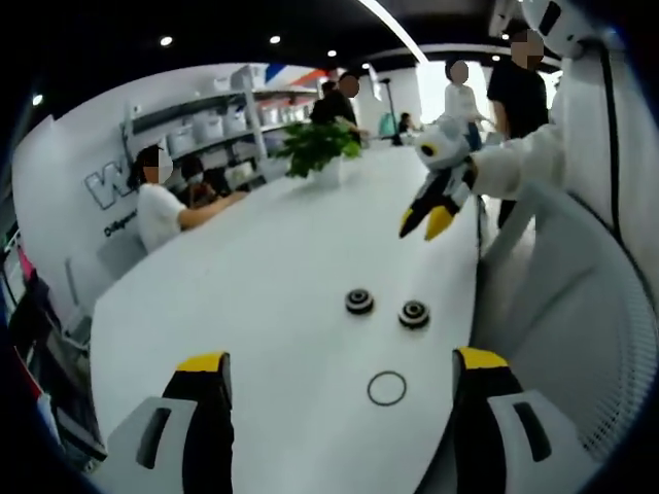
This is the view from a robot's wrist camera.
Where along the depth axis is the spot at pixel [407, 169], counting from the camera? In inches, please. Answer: Somewhere near 39.1 inches.
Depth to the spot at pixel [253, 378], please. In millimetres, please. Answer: 242 millimetres from the camera.
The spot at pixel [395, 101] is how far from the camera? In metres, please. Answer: Roughly 4.073 metres from the viewpoint.
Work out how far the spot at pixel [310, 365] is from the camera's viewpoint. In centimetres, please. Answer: Depth: 25.2 centimetres.
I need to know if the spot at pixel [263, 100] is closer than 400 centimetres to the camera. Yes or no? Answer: Yes.
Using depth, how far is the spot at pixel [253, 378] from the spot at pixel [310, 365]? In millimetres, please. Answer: Somewhere around 81 millimetres.
